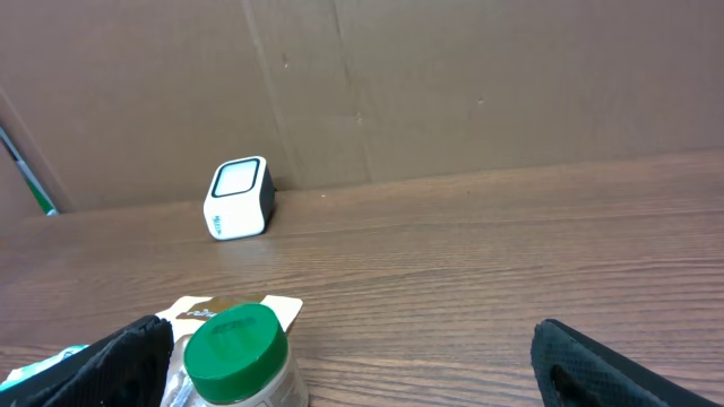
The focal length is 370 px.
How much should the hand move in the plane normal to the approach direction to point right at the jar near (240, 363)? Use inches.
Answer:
2.9 in to the left; 4.4 in down.
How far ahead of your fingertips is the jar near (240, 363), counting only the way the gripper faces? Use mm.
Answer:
90 mm.
